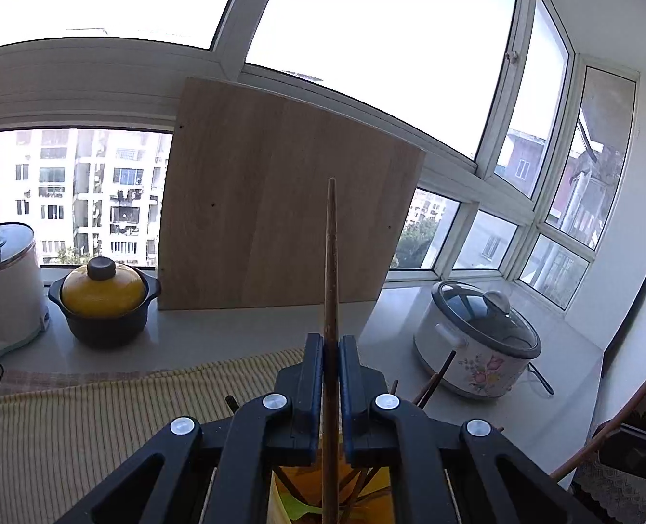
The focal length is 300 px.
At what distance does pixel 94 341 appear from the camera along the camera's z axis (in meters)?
0.339

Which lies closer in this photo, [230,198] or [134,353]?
[134,353]

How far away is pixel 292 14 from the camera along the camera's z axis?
1.463 ft

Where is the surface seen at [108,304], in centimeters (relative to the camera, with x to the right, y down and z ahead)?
(-30.5, 5.8, 33.9)

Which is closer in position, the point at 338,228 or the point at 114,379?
the point at 114,379

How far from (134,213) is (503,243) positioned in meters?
1.686

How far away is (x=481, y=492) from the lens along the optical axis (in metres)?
0.042

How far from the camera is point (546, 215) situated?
1.367 m

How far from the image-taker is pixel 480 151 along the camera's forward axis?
93.5 centimetres

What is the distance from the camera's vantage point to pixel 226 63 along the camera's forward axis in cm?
39.6

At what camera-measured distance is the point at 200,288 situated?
520mm

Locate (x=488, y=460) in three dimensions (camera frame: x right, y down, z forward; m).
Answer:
(0.038, 0.046, 0.049)

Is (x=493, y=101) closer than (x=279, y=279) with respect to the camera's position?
No

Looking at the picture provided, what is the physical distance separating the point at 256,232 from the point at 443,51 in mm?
758

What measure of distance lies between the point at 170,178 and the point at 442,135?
0.784 metres

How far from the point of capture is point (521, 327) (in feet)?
1.674

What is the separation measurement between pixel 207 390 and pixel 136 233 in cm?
34.9
